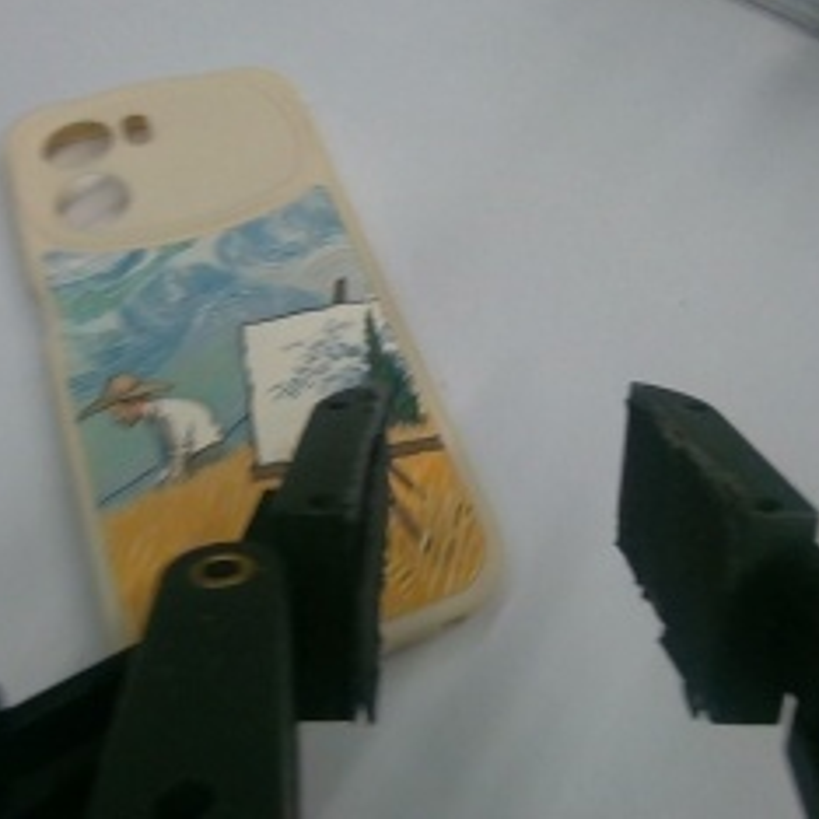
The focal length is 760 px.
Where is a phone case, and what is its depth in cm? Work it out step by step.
Pixel: (215, 302)
Opposite edges: (61, 416), (404, 330)
Size in the image = sqrt((404 - 61)**2 + (416 - 330)**2) = 354 px
Real size ~ 8.0 cm
Depth = focal length * real size / size in the image = 760 * 8.0 / 354 = 17.2 cm
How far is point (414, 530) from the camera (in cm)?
16.2
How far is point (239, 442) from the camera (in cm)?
16.6
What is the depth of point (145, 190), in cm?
19.8
